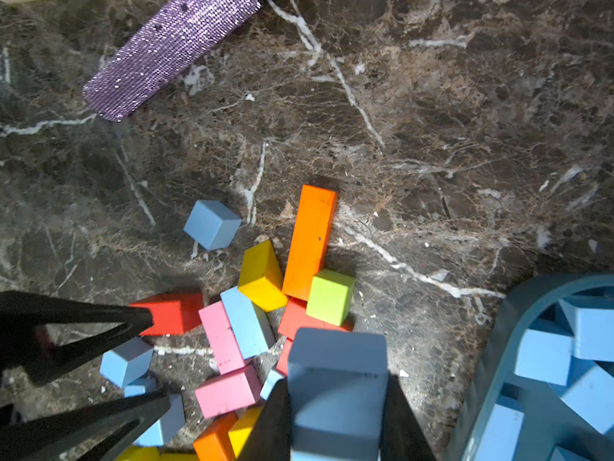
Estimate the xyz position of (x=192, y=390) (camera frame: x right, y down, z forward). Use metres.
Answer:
(-0.117, 0.154, 0.303)

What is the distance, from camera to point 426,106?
21.1cm

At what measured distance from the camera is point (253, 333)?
0.842ft

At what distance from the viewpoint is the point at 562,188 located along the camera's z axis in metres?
0.18

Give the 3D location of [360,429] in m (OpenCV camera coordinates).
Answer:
(0.015, 0.052, 0.078)

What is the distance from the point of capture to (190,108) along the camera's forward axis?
0.28 metres

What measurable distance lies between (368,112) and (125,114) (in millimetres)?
239

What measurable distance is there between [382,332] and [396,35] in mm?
224

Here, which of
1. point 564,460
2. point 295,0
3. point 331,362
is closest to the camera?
point 331,362

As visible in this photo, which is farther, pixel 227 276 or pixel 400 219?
pixel 227 276

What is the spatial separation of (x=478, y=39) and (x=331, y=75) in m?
0.11

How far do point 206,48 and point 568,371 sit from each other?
35.7 centimetres

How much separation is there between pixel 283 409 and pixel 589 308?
19.7 cm

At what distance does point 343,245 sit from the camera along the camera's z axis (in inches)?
9.44

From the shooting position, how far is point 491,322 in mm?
203

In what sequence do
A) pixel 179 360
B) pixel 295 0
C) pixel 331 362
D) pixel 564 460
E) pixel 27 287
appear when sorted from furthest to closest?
1. pixel 27 287
2. pixel 179 360
3. pixel 295 0
4. pixel 564 460
5. pixel 331 362

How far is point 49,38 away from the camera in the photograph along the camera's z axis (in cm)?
34.1

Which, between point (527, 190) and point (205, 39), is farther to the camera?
point (205, 39)

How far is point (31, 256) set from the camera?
37.3cm

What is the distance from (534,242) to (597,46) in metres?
0.13

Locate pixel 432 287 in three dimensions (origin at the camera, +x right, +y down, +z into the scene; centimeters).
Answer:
(10.1, 4.3, 21.7)

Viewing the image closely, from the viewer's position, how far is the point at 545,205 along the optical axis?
18.7 centimetres

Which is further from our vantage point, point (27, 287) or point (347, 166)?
point (27, 287)
